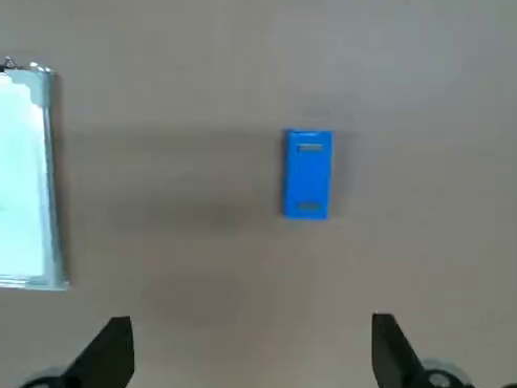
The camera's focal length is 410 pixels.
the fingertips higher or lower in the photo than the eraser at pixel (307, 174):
lower
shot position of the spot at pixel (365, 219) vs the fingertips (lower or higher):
higher
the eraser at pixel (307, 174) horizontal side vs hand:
right
